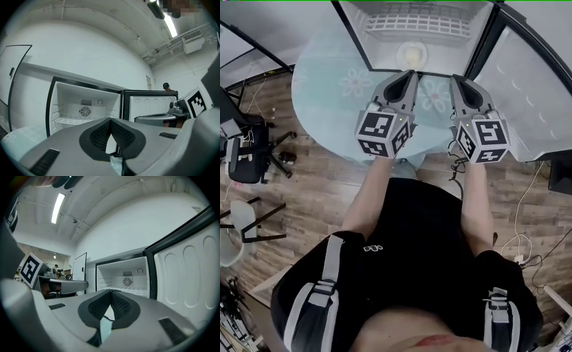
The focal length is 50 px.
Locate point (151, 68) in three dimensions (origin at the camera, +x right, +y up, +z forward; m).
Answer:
(2.085, 0.987, 2.310)

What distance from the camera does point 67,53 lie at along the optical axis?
0.644m

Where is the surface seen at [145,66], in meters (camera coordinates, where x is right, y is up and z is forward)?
(1.452, 0.919, 1.938)

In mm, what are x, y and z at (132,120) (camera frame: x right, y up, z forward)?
(125, -180, 266)

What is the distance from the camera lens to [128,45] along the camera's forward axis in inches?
60.40

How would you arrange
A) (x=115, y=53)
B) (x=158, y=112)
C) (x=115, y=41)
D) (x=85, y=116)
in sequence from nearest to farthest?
(x=158, y=112), (x=85, y=116), (x=115, y=53), (x=115, y=41)

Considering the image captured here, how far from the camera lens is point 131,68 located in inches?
51.17

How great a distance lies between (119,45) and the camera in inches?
52.87

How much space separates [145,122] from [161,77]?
282.5cm

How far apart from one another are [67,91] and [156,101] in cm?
55.5

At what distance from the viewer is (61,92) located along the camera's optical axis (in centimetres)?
26.6

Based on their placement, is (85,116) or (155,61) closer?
(85,116)

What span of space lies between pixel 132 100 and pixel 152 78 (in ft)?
8.119

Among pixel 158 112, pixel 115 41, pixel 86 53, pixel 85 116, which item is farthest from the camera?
pixel 115 41

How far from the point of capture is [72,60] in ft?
2.211

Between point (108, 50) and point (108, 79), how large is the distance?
685 millimetres

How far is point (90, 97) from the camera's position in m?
0.453

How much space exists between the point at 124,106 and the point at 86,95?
304 mm

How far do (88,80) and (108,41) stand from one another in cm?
115.5

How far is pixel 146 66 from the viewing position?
1.998 metres

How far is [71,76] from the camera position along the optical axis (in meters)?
0.654

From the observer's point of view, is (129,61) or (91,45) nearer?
(91,45)

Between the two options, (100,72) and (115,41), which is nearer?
(100,72)
